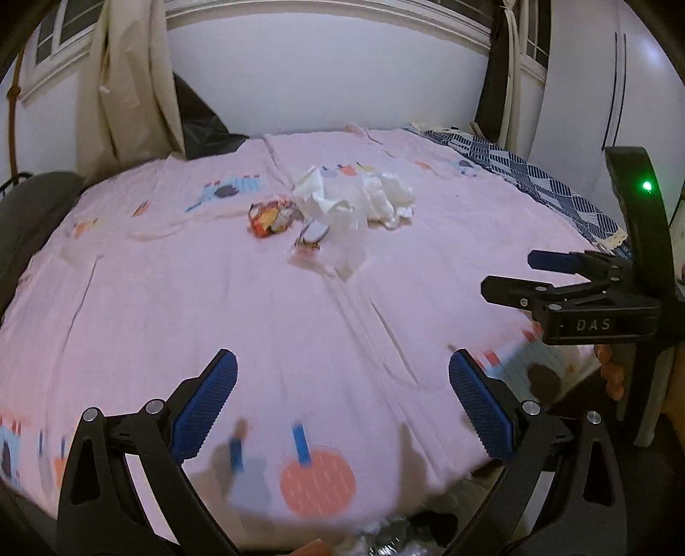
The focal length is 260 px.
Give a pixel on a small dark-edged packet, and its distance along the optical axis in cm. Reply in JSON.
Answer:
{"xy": [312, 235], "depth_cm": 25.9}

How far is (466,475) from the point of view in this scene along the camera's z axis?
0.405ft

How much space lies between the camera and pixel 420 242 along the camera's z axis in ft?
1.031

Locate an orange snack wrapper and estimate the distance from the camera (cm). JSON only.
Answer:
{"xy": [268, 217], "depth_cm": 29.6}

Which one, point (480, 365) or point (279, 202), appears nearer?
point (480, 365)

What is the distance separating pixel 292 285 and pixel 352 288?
0.186ft

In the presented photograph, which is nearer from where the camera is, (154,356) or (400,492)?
(400,492)

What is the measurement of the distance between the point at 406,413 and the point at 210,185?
1.606 feet

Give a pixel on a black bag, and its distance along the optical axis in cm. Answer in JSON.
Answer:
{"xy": [201, 125], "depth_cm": 65.0}

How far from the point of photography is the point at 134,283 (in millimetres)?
240

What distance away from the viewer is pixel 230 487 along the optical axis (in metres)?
0.114

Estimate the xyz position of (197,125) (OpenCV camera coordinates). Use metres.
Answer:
(-0.454, -0.485, 0.638)

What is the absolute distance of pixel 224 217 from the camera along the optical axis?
34.4 cm

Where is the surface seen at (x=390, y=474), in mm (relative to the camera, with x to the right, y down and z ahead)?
(30, 121, 129)

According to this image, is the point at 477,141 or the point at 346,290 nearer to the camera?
the point at 346,290

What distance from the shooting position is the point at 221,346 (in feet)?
0.637

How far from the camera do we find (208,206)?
1.223ft

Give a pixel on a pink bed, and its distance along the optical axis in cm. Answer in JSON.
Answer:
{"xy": [171, 299], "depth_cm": 22.7}

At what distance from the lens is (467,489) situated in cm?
11.6

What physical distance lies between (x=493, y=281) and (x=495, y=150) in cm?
92.1

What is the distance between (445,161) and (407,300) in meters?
0.525
